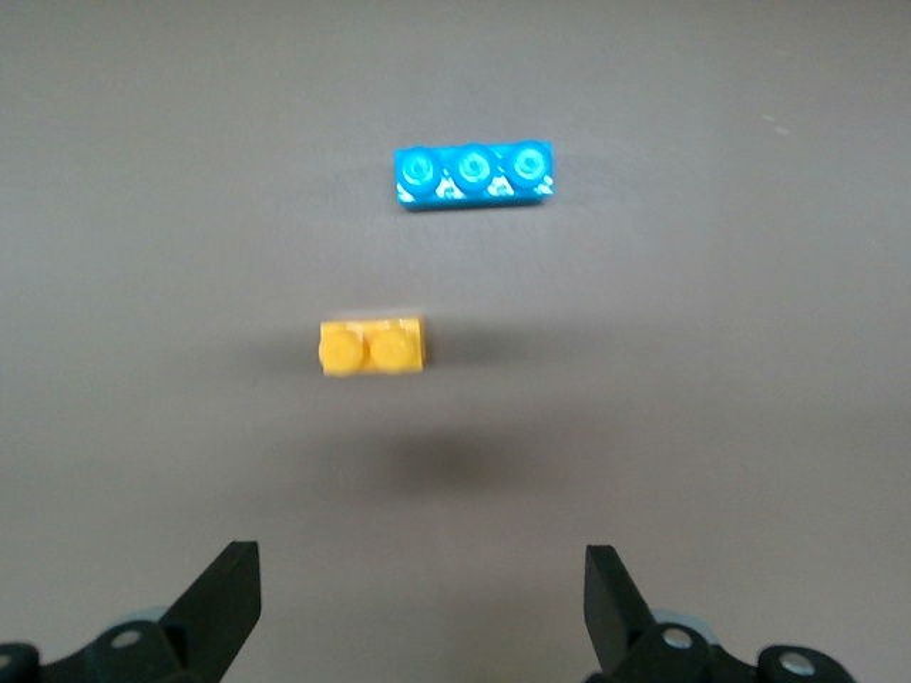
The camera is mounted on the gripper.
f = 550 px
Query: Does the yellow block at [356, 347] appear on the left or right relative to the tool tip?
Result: left
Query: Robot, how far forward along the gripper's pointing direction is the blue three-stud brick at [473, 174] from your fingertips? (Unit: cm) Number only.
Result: 16.8
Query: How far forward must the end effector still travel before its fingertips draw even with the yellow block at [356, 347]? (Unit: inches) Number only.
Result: 6.9
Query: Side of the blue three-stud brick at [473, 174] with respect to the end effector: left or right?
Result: right
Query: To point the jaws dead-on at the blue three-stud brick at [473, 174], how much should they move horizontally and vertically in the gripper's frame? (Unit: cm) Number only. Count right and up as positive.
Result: [1.8, 14.8]
